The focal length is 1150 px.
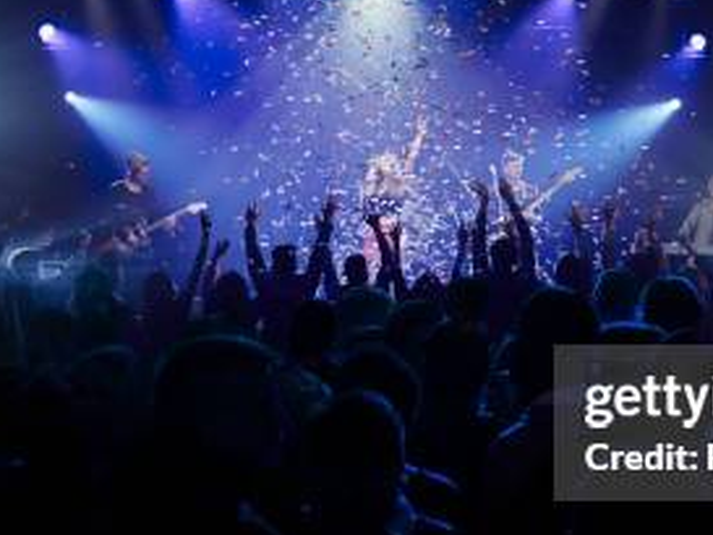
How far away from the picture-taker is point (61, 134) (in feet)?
60.3

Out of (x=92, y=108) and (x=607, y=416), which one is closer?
(x=607, y=416)

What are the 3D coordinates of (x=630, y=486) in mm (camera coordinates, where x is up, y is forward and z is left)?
(-377, 1966, -472)

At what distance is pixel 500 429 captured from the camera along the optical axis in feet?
12.8

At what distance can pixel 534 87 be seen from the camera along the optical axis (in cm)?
1894

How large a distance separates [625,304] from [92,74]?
1460 centimetres

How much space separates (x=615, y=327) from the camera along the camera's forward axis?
3.69 metres

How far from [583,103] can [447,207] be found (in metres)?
3.07

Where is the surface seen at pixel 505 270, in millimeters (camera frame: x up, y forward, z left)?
(-15, 6609, -861)

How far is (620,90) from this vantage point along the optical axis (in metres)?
18.7

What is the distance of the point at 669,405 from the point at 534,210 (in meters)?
12.4

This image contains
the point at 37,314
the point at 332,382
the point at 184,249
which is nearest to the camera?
the point at 332,382

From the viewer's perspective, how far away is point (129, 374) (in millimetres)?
3618

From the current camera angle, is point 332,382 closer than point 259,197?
Yes

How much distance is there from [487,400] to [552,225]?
1312 centimetres

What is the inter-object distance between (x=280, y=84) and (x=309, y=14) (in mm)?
1248

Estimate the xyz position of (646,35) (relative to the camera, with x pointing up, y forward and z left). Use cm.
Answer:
(374, 1824, -466)

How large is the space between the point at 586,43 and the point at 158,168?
735 cm

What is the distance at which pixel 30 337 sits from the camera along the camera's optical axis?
4.99 metres

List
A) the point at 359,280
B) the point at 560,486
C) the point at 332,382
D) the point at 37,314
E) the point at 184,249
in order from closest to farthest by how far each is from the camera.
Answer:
1. the point at 560,486
2. the point at 332,382
3. the point at 37,314
4. the point at 359,280
5. the point at 184,249

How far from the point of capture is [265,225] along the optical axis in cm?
1839

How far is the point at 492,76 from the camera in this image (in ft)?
61.9

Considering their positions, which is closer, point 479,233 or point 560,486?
point 560,486
